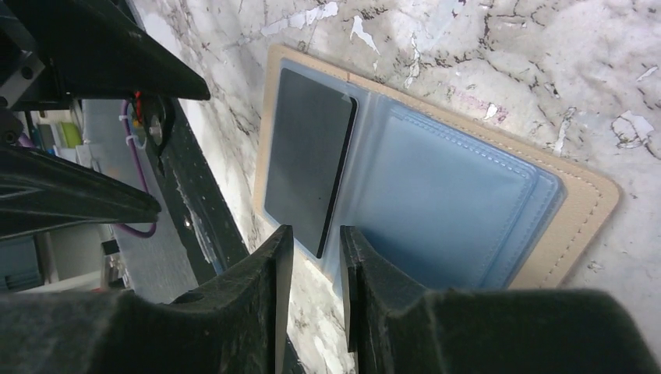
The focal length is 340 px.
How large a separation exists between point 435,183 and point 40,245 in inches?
82.93

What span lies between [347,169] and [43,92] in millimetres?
157

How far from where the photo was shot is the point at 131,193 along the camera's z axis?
0.410 feet

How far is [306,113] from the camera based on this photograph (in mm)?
168

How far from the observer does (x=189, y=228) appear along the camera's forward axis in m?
0.333

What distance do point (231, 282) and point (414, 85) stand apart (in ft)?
0.307

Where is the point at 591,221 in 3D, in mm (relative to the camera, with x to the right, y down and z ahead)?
(71, 9, 92)

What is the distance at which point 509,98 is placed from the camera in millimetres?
103

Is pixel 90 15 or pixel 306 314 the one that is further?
pixel 306 314

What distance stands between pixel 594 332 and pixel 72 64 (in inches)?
8.03

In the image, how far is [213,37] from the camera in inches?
9.31

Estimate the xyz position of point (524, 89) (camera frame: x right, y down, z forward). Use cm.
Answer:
(5.7, -3.0, 9.9)

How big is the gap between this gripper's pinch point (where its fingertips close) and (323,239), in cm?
2.6

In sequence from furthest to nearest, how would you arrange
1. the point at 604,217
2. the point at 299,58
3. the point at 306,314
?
the point at 306,314
the point at 299,58
the point at 604,217

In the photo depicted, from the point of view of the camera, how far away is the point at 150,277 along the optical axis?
51.7 centimetres

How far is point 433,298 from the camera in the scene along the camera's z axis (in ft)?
0.113

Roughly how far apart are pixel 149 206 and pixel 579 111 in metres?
0.146

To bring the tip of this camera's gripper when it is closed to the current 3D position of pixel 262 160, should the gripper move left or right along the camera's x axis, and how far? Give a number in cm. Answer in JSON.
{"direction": "left", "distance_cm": 3.6}

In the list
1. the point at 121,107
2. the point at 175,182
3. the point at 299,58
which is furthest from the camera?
the point at 121,107

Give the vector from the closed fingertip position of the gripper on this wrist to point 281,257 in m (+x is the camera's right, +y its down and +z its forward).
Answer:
(-0.010, 0.004, -0.038)

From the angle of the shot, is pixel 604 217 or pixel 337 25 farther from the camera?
pixel 337 25

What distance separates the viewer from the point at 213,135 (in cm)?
26.3

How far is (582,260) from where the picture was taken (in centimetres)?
9.5

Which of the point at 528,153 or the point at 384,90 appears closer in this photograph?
the point at 528,153

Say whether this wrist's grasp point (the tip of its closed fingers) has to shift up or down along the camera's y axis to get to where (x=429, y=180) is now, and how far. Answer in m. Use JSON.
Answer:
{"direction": "up", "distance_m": 0.022}

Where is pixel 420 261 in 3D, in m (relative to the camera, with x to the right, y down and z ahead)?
(0.034, 0.028, 0.131)

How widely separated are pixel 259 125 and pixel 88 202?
0.109m
